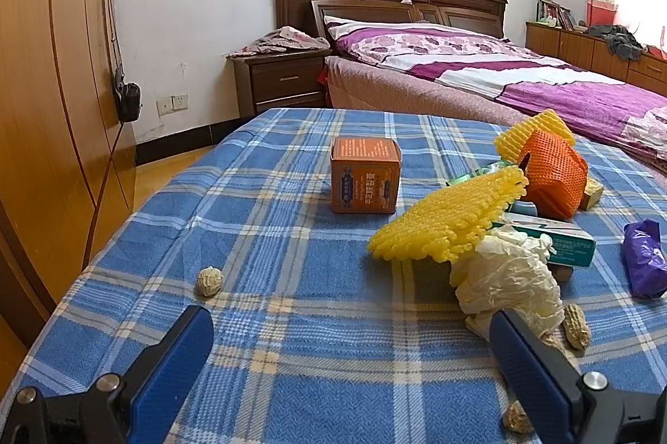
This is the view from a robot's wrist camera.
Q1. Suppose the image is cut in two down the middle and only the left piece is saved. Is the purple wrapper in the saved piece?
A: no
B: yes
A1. A

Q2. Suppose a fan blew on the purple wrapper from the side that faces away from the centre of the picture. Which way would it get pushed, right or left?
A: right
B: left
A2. B

